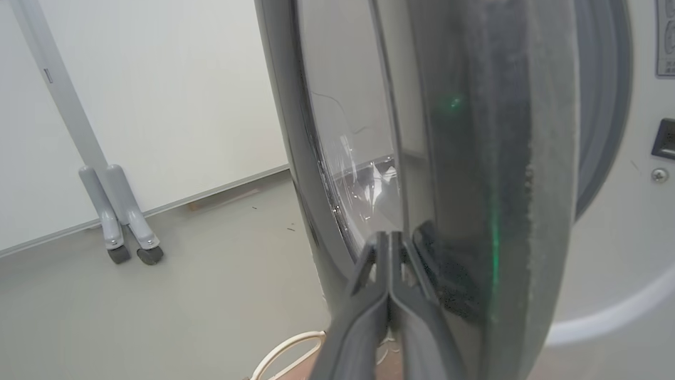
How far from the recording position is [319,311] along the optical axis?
0.746 m

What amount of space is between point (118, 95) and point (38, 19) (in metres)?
0.259

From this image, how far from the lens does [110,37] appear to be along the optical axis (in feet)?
3.789

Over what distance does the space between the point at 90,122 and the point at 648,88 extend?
1363 mm

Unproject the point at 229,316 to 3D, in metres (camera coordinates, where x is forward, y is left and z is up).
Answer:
(0.788, 0.246, -0.287)

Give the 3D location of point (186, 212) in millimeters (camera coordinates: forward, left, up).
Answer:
(1421, 587, -90)

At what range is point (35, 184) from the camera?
45.83 inches

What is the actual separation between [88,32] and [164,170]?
442 millimetres

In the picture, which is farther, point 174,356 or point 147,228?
point 147,228

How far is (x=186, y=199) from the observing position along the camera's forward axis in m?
1.367

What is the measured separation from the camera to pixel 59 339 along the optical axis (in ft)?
2.690

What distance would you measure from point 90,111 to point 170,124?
0.728ft

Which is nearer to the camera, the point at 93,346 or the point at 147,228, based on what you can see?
the point at 93,346

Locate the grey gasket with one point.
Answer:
(597,96)

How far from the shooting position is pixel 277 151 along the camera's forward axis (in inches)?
59.74

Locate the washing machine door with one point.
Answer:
(491, 167)

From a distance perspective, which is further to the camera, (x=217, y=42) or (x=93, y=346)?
(x=217, y=42)

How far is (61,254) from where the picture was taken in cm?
125.3

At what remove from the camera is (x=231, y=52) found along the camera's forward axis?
1.346 m
